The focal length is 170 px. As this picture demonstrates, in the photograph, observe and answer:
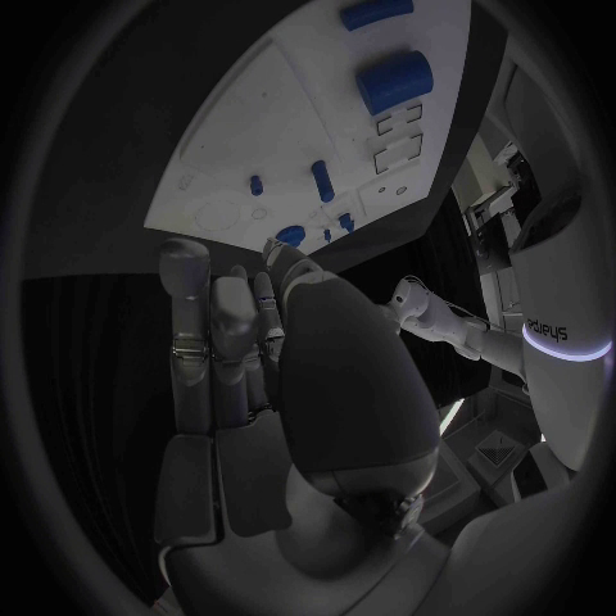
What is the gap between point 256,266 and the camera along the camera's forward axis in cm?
43.0

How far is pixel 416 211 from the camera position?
1.283 ft

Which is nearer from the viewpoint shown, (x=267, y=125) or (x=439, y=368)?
(x=267, y=125)

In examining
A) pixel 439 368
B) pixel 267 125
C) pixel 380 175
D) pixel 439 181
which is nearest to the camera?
pixel 267 125

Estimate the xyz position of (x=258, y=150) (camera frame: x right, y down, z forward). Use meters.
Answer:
(-0.042, -0.117, 0.134)

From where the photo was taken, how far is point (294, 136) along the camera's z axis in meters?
0.133

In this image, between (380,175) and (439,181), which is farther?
(439,181)

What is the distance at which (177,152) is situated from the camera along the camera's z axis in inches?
4.09

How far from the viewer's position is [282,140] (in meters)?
0.133

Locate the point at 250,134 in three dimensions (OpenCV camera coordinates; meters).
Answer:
(-0.045, -0.118, 0.115)

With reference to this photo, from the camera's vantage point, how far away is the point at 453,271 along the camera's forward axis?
3.562 feet

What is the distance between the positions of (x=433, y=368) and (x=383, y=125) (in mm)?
1582

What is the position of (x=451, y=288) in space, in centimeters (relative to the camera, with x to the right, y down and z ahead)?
(121.2, -12.6, 111.5)

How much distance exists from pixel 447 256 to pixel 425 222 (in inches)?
37.34

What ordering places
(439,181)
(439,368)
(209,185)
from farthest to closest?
(439,368), (439,181), (209,185)

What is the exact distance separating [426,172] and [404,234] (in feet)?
1.183

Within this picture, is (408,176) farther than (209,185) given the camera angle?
Yes

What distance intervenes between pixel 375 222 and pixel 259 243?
0.287 metres

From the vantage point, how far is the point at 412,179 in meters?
0.238

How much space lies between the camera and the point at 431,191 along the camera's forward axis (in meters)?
0.305

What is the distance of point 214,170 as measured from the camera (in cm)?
13.1

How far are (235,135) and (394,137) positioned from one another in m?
0.167

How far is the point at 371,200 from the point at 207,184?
27.1 cm
